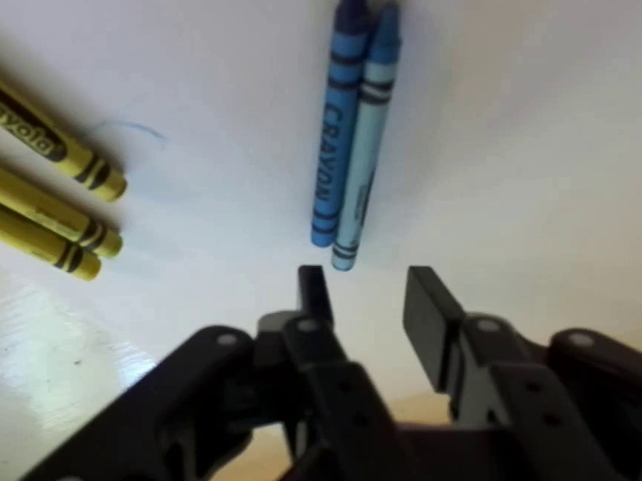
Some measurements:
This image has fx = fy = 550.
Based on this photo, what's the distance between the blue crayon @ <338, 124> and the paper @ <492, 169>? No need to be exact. 2 inches
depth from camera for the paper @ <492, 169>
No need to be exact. 7 inches
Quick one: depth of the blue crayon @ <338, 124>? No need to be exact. 5 inches
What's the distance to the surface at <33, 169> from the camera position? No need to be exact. 6 inches
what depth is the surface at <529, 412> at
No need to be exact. 4 inches
